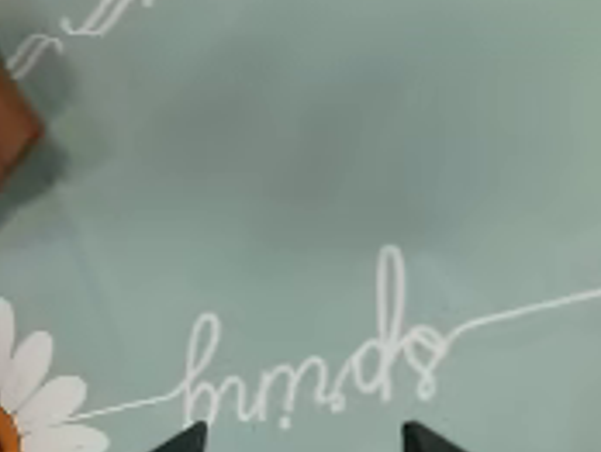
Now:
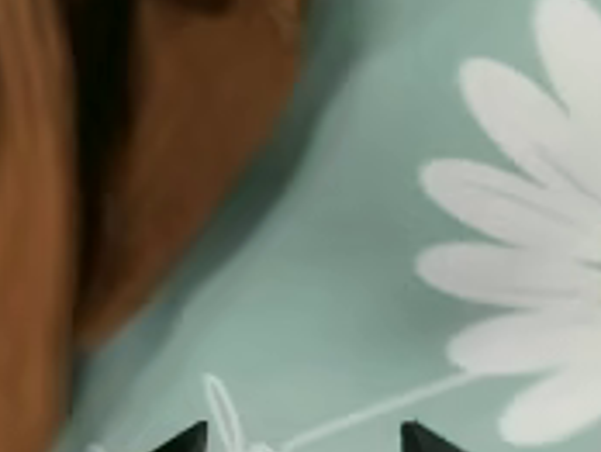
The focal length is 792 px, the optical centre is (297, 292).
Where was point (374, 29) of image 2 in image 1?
out of view
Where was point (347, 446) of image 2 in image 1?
[534, 340]
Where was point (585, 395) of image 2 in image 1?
out of view
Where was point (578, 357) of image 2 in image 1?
out of view
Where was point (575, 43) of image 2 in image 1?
out of view
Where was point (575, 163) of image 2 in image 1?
out of view
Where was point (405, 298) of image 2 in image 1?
out of view
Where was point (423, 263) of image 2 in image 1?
out of view
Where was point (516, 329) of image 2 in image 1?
out of view
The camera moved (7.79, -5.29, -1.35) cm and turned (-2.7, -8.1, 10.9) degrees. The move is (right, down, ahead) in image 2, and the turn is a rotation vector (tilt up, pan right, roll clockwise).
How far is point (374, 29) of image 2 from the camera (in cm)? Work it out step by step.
Same point in image 1: out of view, so can't triangulate
Depth ≈ 16.1 cm
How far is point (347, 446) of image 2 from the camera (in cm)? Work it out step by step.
Same point in image 1: (534, 340)
Lens distortion: small
Without the rotation = (534, 340) rotated by (2.7, 8.1, -10.9) degrees = (663, 245)
Shift in x = 663 - 347 = 316 px
Pixels from centre = 663 - 297 = 366 px
Depth = (focal length × move right - pixels from centre × move ahead) / shift = (792 × 7.79 - 366 × (-1.35)) / 316 = (6169.68 - (-494.1)) / 316 = 6663.78 / 316 = 21.1 cm
